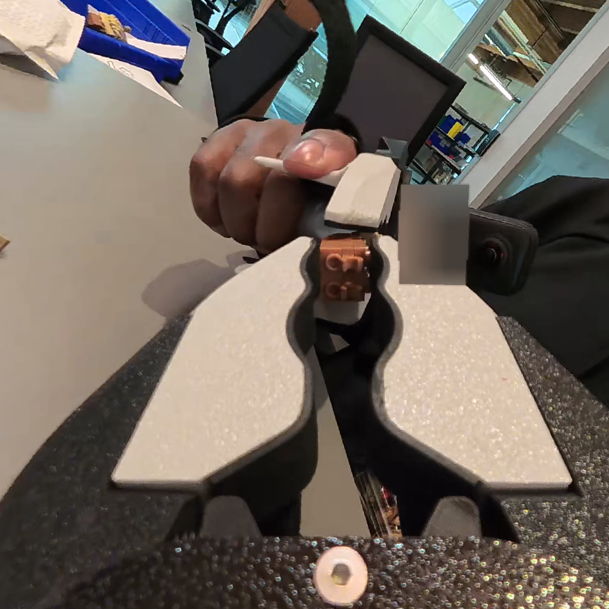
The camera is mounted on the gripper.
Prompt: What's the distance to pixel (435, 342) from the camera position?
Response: 8.5 centimeters.

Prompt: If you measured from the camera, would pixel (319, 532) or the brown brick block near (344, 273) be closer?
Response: The brown brick block near (344, 273).

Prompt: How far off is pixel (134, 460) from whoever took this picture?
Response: 7.0 centimeters.

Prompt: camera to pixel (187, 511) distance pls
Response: 6.4 centimeters.

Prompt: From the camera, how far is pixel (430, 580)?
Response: 4.9 centimeters.

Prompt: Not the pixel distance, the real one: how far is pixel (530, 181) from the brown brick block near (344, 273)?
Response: 247.0 centimeters.

